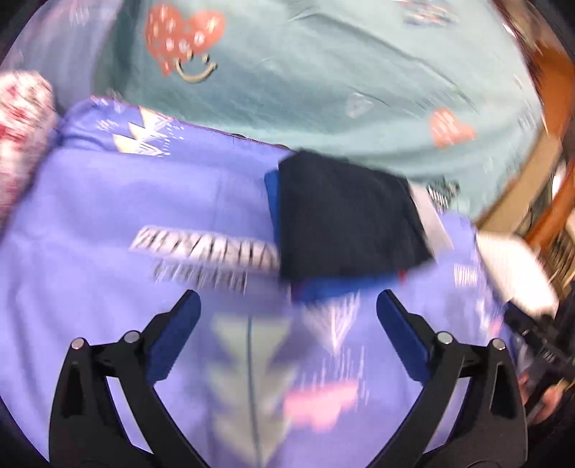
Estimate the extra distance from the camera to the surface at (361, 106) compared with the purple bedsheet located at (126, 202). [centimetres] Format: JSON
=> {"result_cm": 12.6}
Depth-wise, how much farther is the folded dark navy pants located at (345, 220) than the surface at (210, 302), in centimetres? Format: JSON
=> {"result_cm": 3.3}
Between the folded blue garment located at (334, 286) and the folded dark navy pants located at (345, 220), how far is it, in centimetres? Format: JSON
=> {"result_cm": 7.4}
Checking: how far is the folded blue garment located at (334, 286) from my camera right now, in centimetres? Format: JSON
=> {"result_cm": 23.6}
